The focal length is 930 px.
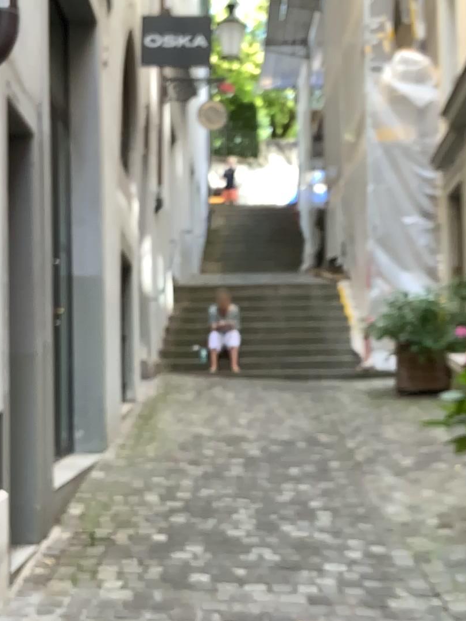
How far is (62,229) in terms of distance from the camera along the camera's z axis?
485 centimetres

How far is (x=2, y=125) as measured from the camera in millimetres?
3551

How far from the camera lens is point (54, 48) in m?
4.87

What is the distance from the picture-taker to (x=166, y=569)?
3.90 m

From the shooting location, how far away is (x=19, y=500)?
3.94 meters
